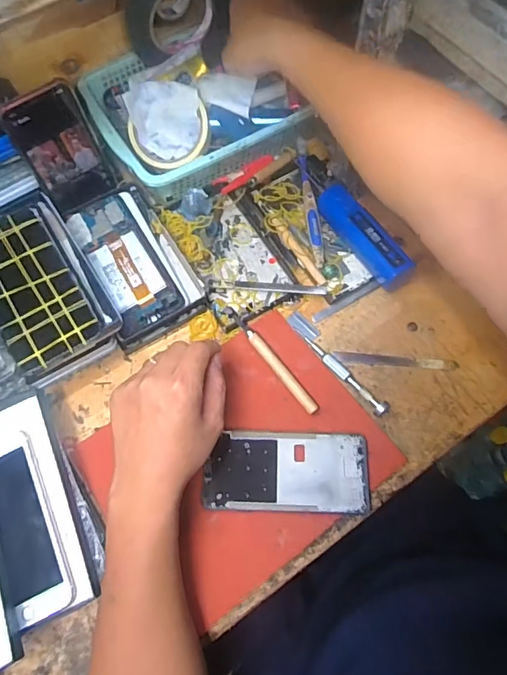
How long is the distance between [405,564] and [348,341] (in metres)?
0.230

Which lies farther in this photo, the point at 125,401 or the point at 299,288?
the point at 299,288

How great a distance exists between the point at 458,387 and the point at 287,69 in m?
0.343

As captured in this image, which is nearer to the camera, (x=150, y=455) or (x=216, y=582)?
(x=150, y=455)

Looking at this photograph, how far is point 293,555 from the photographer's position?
1.357 ft

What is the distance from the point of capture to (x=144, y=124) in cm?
55.5

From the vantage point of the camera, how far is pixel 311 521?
42.3 centimetres

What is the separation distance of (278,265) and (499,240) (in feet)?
0.919

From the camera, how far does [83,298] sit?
0.444m

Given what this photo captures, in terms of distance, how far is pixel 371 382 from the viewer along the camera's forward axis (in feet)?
1.591

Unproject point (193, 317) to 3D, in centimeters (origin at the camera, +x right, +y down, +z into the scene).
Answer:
(-6.5, -2.2, 51.7)

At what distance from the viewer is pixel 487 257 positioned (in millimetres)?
293

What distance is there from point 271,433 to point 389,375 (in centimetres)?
13.8

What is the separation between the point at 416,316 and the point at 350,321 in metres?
0.072

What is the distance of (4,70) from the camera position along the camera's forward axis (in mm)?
504

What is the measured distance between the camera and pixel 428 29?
39.5 cm

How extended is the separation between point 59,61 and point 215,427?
448mm

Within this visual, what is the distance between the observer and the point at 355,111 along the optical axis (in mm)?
370

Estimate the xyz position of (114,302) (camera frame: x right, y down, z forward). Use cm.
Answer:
(-14.4, -3.6, 48.9)

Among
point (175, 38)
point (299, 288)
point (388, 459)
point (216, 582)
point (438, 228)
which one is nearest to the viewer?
point (438, 228)

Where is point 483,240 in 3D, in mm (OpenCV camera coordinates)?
(145, -61, 297)

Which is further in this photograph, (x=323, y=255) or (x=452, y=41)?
(x=323, y=255)

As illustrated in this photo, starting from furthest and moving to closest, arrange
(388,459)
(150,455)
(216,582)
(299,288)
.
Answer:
(299,288) → (388,459) → (216,582) → (150,455)
